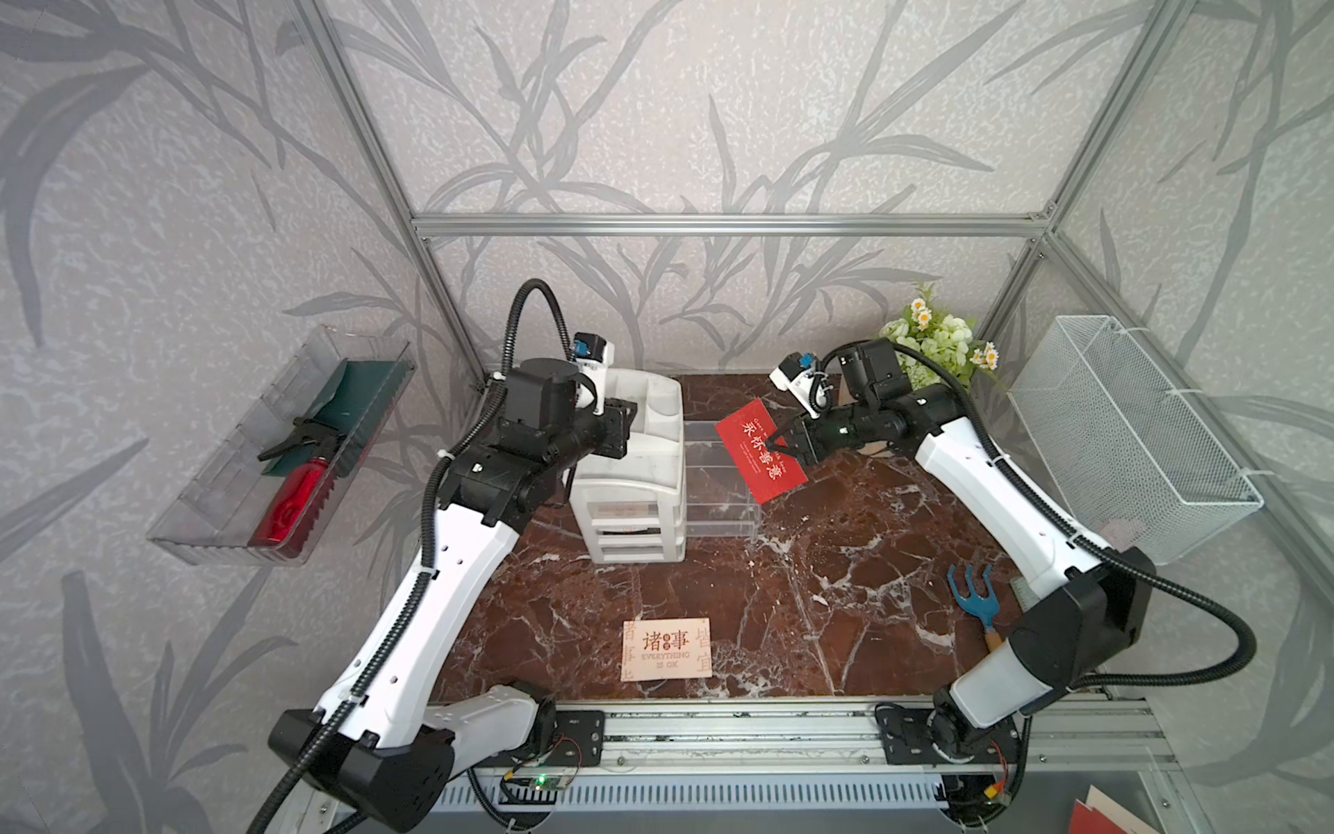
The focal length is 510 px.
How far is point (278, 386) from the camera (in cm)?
68.2
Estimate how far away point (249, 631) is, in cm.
64.6
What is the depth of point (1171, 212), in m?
0.74
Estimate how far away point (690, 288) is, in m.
1.09
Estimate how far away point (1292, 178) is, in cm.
59.3
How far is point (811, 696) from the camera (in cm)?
79.8
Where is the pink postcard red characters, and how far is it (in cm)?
(653, 649), 83.6 cm
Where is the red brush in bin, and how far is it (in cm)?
(294, 514), 59.0 cm
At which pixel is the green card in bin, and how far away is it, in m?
(367, 397), 0.694 m
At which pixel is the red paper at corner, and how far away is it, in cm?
(1085, 820), 68.6 cm
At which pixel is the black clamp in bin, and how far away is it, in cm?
(325, 437), 67.2 cm
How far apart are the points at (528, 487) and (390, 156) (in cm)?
74.6
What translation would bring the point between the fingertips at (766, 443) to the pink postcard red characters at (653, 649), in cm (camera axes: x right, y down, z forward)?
-17.6, 33.9, 6.3
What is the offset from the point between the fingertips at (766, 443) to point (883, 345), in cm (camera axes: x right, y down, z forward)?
12.2, -12.7, -15.7
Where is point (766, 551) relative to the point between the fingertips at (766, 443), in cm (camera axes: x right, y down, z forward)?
2.2, 20.9, 17.7
